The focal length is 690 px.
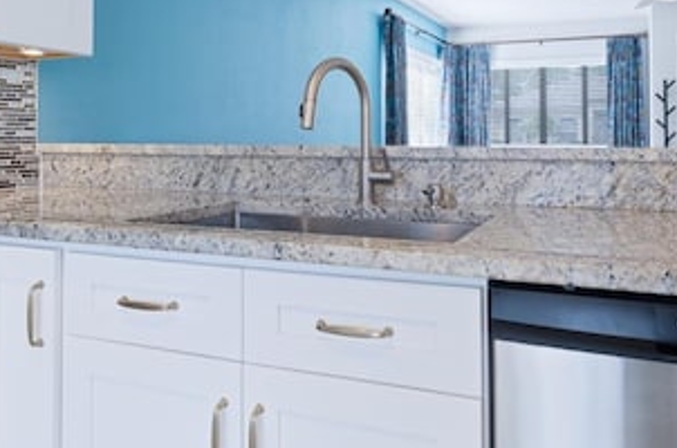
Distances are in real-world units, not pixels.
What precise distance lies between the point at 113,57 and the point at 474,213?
156 centimetres

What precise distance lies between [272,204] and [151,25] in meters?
1.18

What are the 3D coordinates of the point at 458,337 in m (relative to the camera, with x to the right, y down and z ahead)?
(0.19, 0.18, 1.11)

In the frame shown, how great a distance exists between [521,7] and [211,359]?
5550mm

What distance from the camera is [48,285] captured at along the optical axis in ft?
4.92

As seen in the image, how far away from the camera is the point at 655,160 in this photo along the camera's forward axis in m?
1.62

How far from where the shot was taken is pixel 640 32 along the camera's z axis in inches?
256

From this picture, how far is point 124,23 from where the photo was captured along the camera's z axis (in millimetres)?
2594

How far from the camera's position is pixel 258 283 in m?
1.27

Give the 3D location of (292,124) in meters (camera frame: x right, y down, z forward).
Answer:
(-0.25, -0.57, 3.88)

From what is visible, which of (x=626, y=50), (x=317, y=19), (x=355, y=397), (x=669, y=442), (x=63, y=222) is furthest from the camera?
(x=626, y=50)

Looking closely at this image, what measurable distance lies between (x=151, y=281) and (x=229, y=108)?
2.04m

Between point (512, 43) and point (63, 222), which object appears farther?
point (512, 43)

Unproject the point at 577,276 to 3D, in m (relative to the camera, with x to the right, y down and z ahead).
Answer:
(0.35, 0.08, 1.02)

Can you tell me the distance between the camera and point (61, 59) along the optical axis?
229 centimetres

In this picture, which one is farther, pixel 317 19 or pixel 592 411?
pixel 317 19

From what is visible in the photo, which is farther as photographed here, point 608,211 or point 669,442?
point 608,211

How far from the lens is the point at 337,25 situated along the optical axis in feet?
14.9

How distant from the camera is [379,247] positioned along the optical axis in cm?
115

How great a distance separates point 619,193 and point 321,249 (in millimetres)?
870

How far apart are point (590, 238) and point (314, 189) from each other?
964mm

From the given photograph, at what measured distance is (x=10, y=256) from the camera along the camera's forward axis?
1538 mm

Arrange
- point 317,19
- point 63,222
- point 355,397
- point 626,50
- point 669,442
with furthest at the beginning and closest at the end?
point 626,50 > point 317,19 > point 63,222 > point 355,397 > point 669,442
